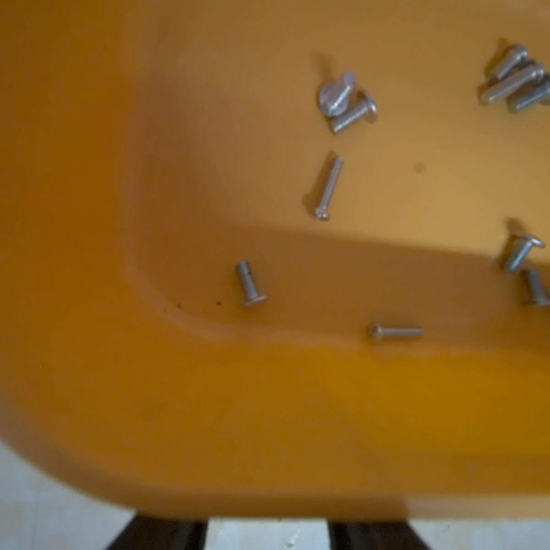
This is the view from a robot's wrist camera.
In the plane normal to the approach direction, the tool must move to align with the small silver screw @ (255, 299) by 0.3 cm left and 2.9 cm up.
